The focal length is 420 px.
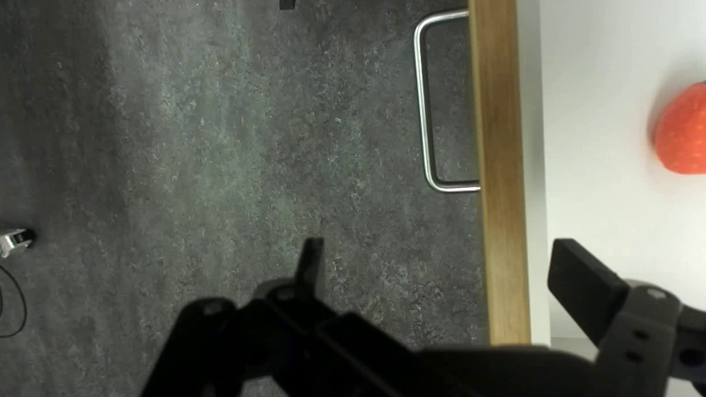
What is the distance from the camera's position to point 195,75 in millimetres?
1118

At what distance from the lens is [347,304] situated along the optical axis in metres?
1.169

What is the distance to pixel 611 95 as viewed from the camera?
24.8 cm

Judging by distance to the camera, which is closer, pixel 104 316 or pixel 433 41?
pixel 433 41

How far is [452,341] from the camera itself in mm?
1115

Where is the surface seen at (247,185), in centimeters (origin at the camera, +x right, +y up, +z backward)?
(-29.1, 3.6, -115.6)

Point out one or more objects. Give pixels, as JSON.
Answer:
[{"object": "metal handle", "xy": [423, 105]}]

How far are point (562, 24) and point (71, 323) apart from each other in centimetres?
173.3

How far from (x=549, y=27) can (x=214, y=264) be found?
1.170m

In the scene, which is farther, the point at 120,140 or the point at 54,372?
the point at 54,372

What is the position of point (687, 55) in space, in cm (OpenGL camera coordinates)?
(18.7, 8.0, -23.4)

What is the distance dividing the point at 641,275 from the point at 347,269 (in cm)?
91.1

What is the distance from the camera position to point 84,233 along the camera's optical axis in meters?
1.353

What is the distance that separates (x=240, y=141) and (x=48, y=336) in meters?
1.095

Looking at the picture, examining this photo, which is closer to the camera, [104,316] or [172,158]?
[172,158]

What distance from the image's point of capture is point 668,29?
23.4cm

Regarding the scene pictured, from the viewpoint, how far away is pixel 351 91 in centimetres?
102.5

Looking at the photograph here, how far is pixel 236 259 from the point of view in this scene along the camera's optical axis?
4.020 ft
